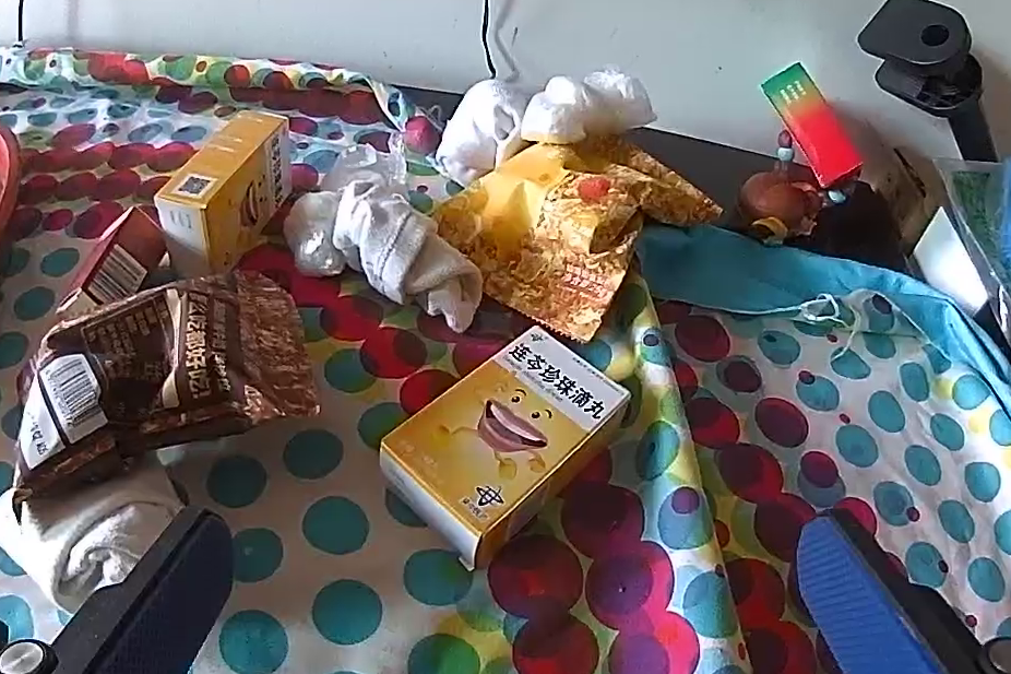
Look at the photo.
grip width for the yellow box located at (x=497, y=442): 0.055 m.
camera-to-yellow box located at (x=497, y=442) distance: 0.238 m.
